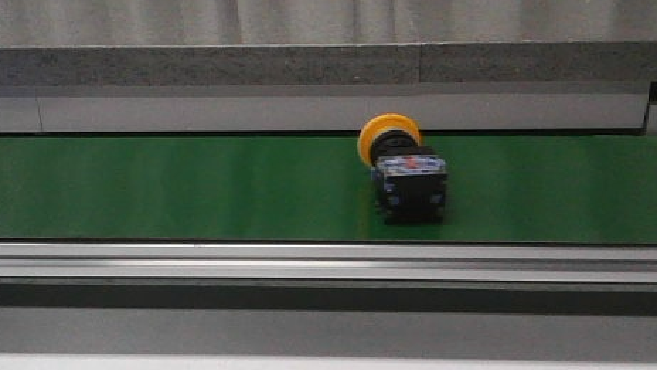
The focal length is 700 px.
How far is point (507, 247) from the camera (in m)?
0.352
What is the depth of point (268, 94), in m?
0.687
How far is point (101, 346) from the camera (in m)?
0.389
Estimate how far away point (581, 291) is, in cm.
42.8
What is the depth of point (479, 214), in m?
0.375
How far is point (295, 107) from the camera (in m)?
0.691
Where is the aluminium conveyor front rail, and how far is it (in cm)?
(85, 262), 36.9 cm
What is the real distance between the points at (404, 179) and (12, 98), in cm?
49.3
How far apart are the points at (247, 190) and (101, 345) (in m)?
0.120
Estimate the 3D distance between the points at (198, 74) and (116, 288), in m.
0.281
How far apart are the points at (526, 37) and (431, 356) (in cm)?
37.6
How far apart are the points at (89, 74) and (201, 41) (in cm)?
11.3
